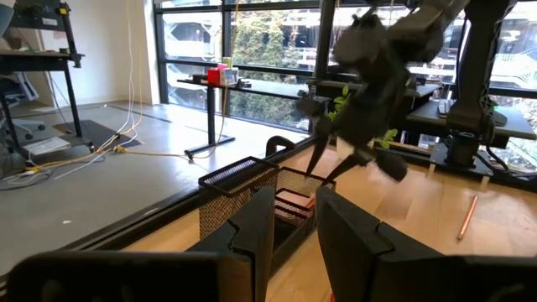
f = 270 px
Horizontally, the organizer at pixel (243, 189) is offset from the gripper to the left.
Along the camera's viewing axis, the organizer at pixel (243, 189) is 33.9 centimetres out.
